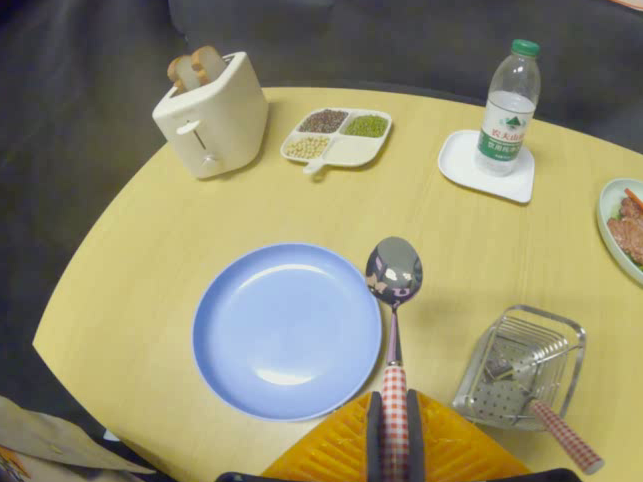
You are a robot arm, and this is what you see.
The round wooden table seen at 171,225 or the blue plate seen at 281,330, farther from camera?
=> The farther one is the round wooden table.
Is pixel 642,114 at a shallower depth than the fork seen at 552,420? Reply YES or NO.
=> NO
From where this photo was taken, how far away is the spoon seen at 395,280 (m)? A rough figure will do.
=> Maybe 0.20 metres.
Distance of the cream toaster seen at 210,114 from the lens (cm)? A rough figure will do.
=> 42 centimetres.
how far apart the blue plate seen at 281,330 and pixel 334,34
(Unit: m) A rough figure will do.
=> It's about 0.66 metres.
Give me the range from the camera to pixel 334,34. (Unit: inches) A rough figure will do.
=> Close to 22 inches.
